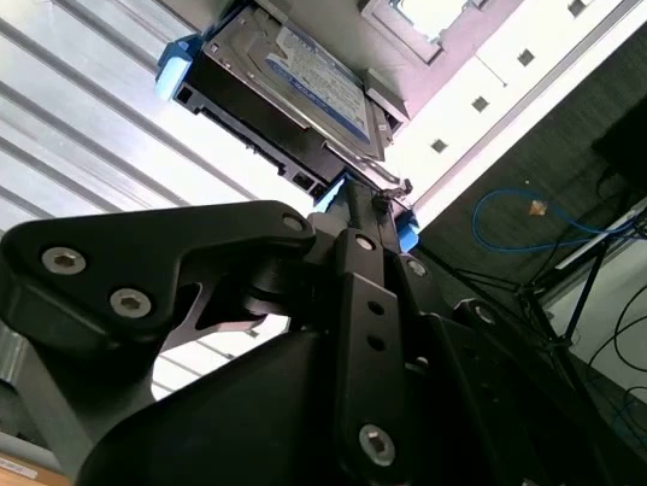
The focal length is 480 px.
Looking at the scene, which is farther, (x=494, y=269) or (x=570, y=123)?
(x=494, y=269)

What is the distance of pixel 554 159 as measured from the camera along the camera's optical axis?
1.193 meters

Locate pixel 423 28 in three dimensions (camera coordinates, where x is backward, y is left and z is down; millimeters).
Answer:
(-282, -60, -128)

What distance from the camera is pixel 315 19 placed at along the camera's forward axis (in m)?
0.291

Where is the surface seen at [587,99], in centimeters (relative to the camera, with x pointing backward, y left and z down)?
(-110.8, -62.0, -33.7)

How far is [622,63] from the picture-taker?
1062 mm

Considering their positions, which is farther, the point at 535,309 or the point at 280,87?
the point at 535,309

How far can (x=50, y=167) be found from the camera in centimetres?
35.6

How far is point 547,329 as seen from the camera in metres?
1.148

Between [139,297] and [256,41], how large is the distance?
0.537ft

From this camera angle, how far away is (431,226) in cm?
130.8

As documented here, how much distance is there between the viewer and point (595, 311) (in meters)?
1.323

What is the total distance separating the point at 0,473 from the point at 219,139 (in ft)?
3.032

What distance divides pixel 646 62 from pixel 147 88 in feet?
3.818

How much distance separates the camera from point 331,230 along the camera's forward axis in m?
0.131

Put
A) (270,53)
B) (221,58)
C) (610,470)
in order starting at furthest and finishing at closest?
(270,53), (221,58), (610,470)

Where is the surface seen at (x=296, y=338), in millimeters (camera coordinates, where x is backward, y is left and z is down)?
(-87, 5, 17)

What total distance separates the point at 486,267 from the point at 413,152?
1.119 meters

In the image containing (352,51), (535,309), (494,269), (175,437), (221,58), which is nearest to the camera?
(175,437)

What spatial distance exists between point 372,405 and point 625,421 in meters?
1.925

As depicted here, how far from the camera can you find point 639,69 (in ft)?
3.505

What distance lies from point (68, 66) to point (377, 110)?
0.210 meters

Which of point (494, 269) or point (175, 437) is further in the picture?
point (494, 269)
